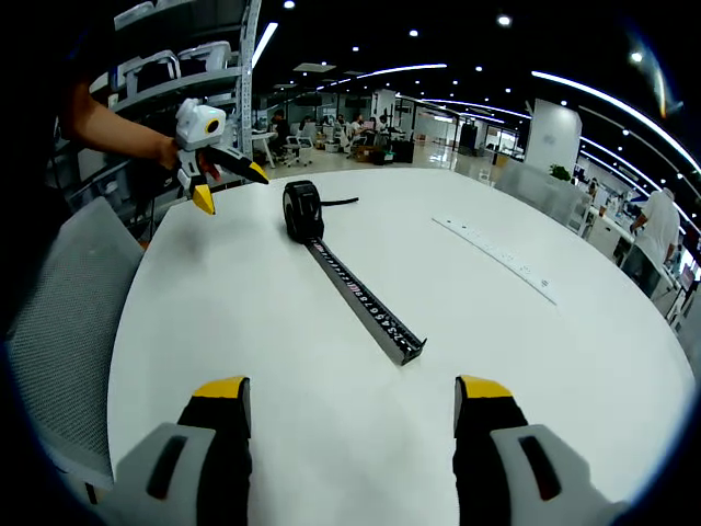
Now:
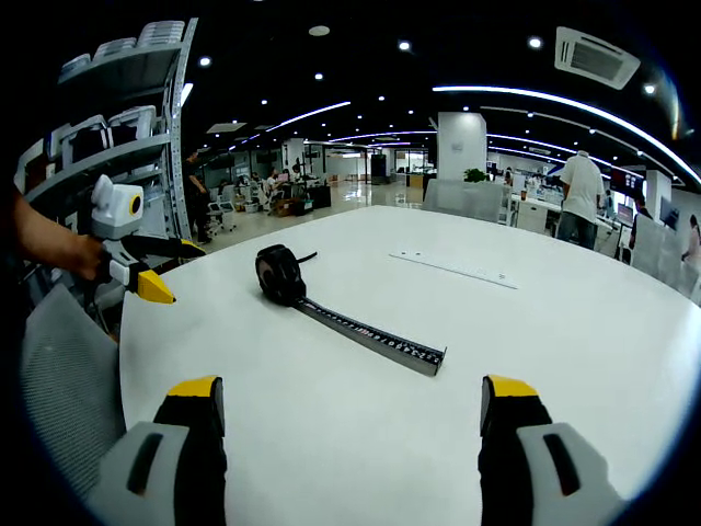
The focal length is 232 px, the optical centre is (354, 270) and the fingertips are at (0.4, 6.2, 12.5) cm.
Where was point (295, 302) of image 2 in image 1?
[307, 241]
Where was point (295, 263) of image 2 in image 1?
[316, 201]
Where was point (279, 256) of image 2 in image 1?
[301, 191]
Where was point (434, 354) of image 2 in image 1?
[412, 341]
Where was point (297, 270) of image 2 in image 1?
[316, 208]
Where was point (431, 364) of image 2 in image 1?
[401, 351]
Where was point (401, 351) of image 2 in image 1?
[379, 323]
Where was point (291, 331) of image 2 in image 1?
[291, 268]
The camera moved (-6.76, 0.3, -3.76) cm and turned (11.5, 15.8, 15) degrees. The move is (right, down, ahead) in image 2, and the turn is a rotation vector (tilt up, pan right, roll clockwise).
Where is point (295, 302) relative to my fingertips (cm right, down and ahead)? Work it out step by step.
In image 1: (307, 241)
Lens distortion: small
Corrected for the turn = (307, 241) rotated by (-11.5, -15.8, -15) degrees = (235, 311)
Disparity in x = 235 - 295 = -60 px
Pixels from centre = 235 - 354 = -119 px
Depth = (focal length * move right - pixels from centre * move ahead) / disparity = (232 * (-6.76) - (-119) * (-3.76)) / (-60) = (-1568.32 - 447.44) / (-60) = -2015.76 / (-60) = 33.6 cm
Right of the camera ≈ -8.8 cm
Down from the camera ≈ 4.9 cm
From the fingertips = (right, down, depth) - fingertips = (-8.8, 4.9, 33.6) - (0.4, 6.2, 12.5) = (-9.2, -1.3, 21.1) cm
Between the fingers? no
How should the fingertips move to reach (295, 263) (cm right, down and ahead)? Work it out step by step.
In image 1: (316, 201)
Lens distortion: small
Corrected for the turn = (316, 201) rotated by (-11.5, -15.8, -15) degrees = (236, 266)
Disparity in x = 236 - 295 = -59 px
Pixels from centre = 236 - 354 = -118 px
Depth = (focal length * move right - pixels from centre * move ahead) / disparity = (232 * (-6.76) - (-118) * (-3.76)) / (-59) = (-1568.32 - 443.68) / (-59) = -2012 / (-59) = 34.1 cm
Right of the camera ≈ -8.9 cm
Down from the camera ≈ -1.0 cm
From the fingertips = (right, down, depth) - fingertips = (-8.9, -1.0, 34.1) - (0.4, 6.2, 12.5) = (-9.3, -7.2, 21.6) cm
Between the fingers? no
